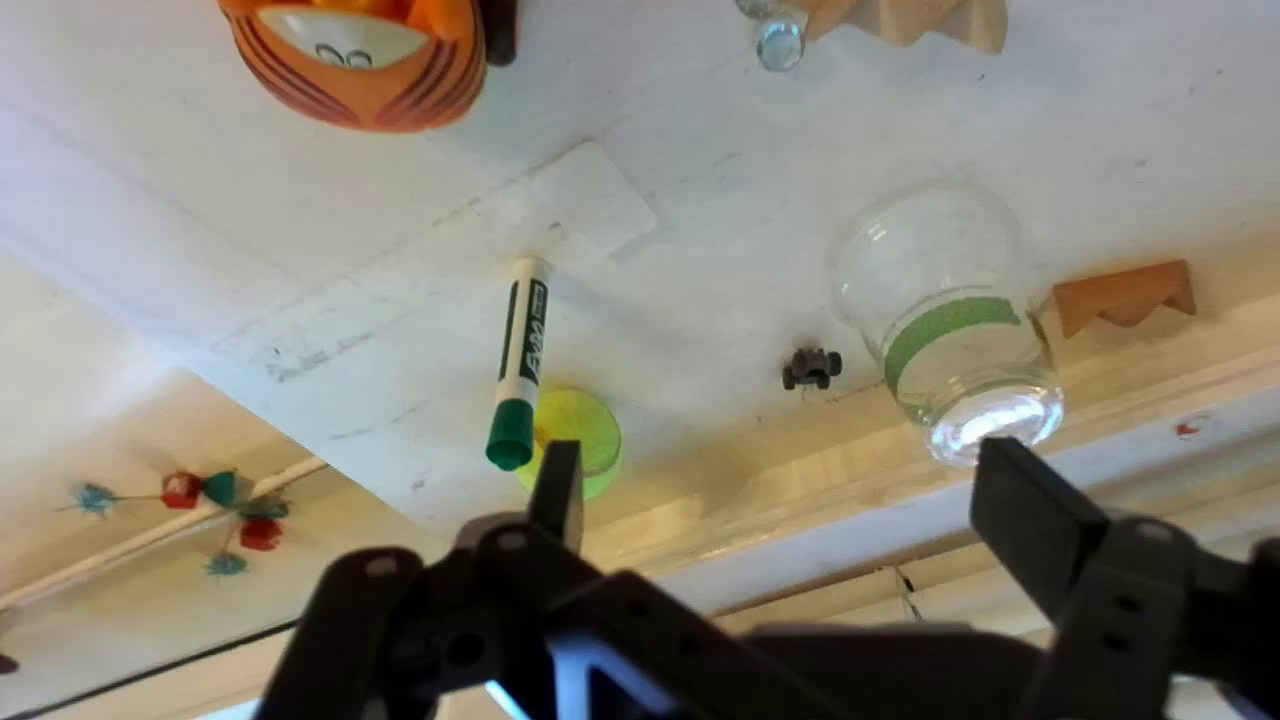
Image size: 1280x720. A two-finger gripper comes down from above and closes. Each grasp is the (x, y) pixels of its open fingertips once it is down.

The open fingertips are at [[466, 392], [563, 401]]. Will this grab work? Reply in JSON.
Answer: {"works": true}

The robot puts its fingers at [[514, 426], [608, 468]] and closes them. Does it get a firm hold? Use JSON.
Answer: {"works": false, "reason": "finger_hits_object"}

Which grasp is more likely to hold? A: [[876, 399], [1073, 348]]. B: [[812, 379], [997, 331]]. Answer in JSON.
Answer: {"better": "A", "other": "finger_hits_object"}

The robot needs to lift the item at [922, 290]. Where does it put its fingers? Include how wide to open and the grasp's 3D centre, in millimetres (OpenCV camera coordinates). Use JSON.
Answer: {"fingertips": [[883, 399], [1066, 344]], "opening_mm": 75, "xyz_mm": [138, 3, 311]}

